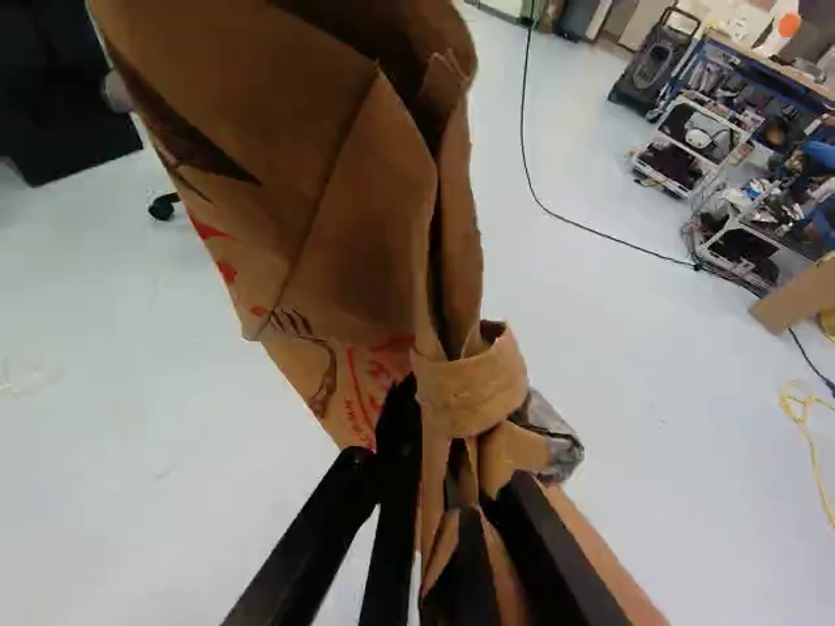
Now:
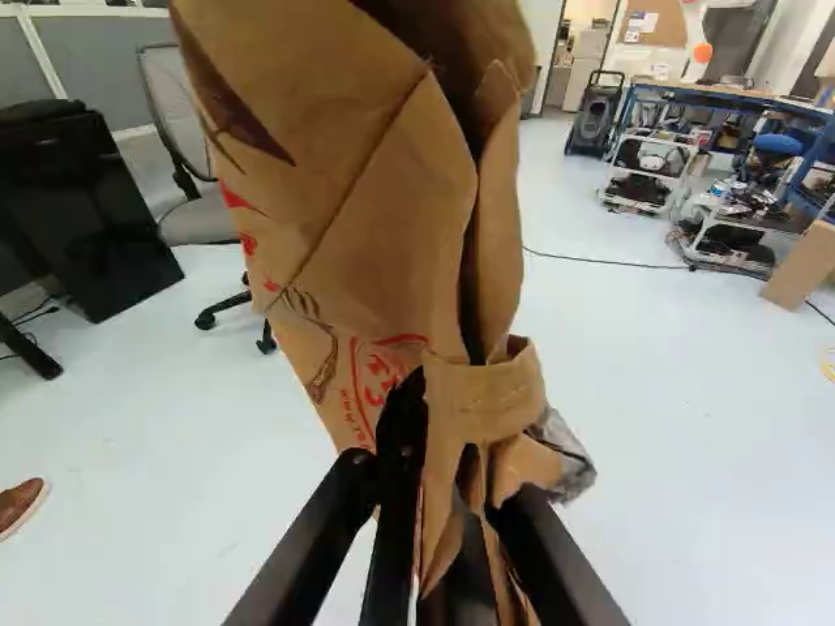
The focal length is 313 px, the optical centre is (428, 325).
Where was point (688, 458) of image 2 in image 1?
[635, 458]
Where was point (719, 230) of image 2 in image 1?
[738, 234]
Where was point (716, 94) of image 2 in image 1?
[784, 78]
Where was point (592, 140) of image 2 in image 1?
[642, 90]
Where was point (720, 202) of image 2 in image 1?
[752, 206]
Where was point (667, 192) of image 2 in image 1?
[699, 176]
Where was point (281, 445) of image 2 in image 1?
[235, 373]
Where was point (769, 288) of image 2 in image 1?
[760, 307]
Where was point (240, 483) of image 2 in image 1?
[186, 406]
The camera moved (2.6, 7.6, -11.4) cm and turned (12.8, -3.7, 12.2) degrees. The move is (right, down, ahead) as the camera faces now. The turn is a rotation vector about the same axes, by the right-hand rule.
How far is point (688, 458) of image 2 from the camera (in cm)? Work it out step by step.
Match in image 1: (635, 458)
Lens distortion: small
With the camera's turn undone = (635, 458) rotated by (-12.8, 3.7, -12.2) degrees = (729, 500)
Parallax in y = 500 - 458 = 42 px
Pixels from centre = 500 - 325 = 175 px
Depth = (focal length * move down - pixels from centre * move ahead) / parallax = (313 * 7.6 - 175 * (-11.4)) / 42 = (2378.8 - (-1995)) / 42 = 4373.8 / 42 = 104.1 cm
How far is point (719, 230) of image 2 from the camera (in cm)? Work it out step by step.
Match in image 1: (738, 234)
Lens distortion: small
With the camera's turn undone = (738, 234) rotated by (-12.8, 3.7, -12.2) degrees = (739, 238)
Parallax in x = 739 - 719 = 20 px
Pixels from centre = 739 - 428 = 311 px
Depth = (focal length * move right - pixels from centre * move ahead) / parallax = (313 * 2.6 - 311 * (-11.4)) / 20 = (813.8 - (-3545.4)) / 20 = 4359.2 / 20 = 218.0 cm
